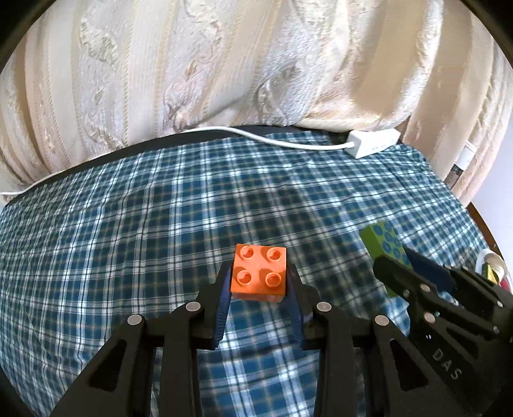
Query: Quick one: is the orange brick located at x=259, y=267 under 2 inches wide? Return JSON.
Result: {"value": true}
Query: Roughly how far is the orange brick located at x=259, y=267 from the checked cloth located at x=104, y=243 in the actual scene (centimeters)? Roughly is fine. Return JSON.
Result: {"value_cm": 19}
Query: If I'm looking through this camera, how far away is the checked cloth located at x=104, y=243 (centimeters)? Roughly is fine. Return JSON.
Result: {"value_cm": 17}
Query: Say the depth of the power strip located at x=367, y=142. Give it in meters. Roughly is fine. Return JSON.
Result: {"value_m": 0.29}
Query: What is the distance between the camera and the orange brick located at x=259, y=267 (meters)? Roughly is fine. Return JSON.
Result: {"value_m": 0.11}
